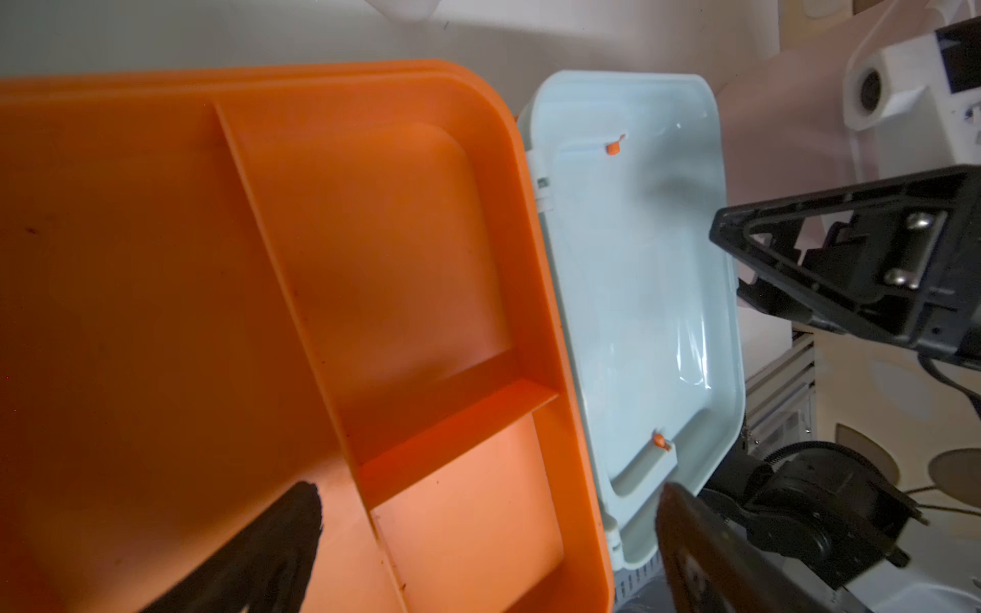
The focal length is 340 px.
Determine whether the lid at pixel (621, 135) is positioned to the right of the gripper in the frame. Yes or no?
yes
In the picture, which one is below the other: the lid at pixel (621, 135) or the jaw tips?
In the picture, the jaw tips are below the lid at pixel (621, 135).
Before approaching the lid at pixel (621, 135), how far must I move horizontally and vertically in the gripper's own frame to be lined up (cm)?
You'd move 7.2 cm to the right and 8.1 cm up.
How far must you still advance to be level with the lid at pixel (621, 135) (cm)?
14.3 cm from the fingertips.
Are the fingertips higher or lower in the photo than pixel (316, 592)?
In the photo, the fingertips appear higher than pixel (316, 592).
